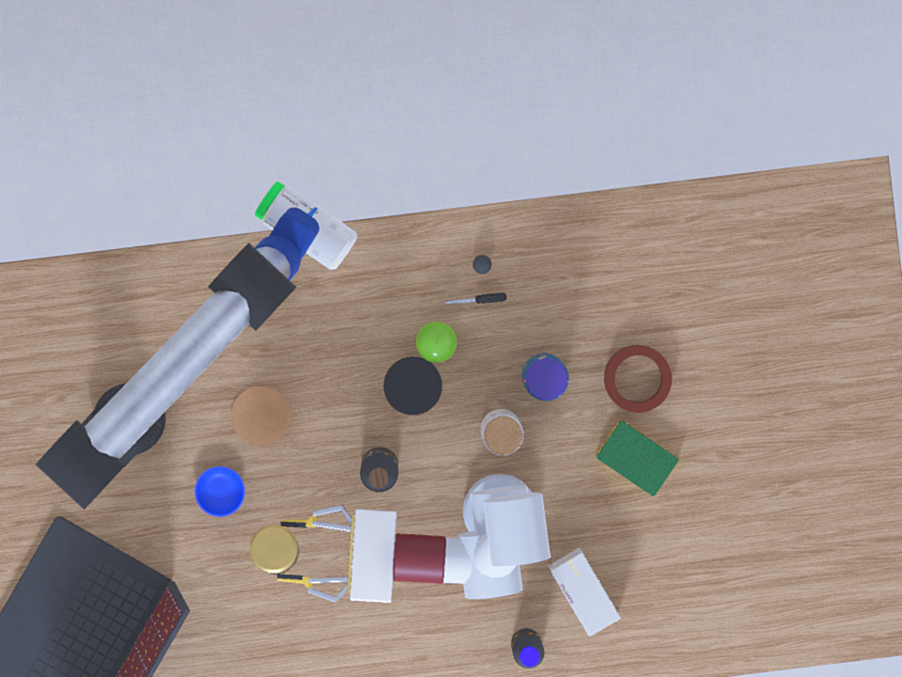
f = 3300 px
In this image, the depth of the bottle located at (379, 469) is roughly 5.05 m.
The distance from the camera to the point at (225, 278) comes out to 4.72 m.
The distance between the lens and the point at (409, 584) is 5.29 m.
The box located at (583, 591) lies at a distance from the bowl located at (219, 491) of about 0.60 m.
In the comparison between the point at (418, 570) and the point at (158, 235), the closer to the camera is the point at (418, 570).
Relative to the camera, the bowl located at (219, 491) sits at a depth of 5.28 m.
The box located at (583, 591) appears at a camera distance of 5.23 m.
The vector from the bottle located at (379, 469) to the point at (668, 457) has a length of 0.50 m.
